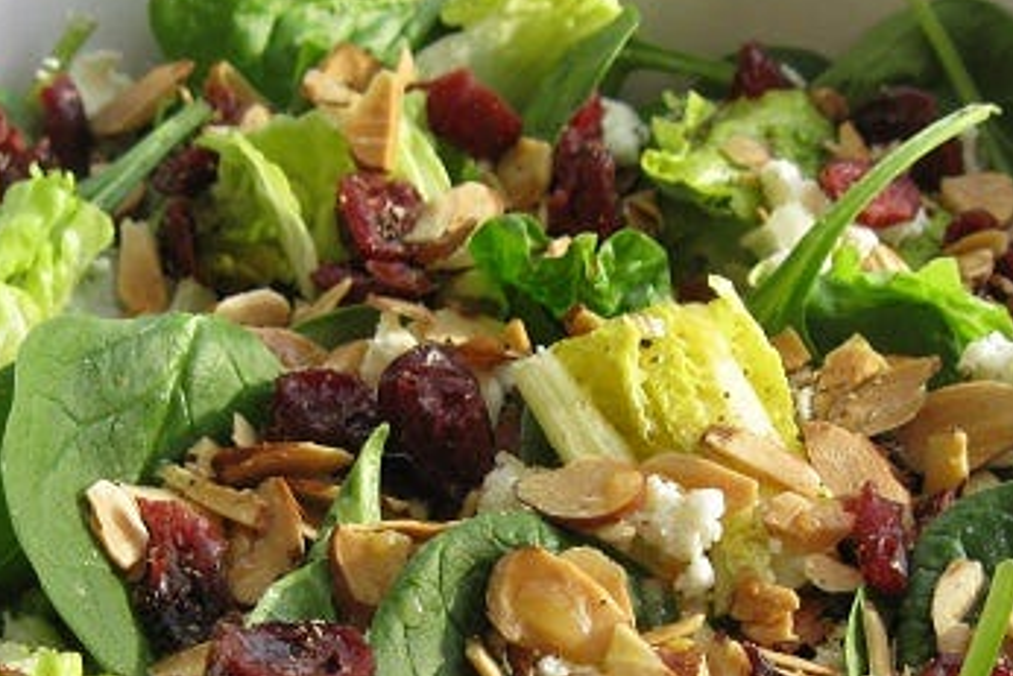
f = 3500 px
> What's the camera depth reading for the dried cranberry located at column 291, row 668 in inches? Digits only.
15.3
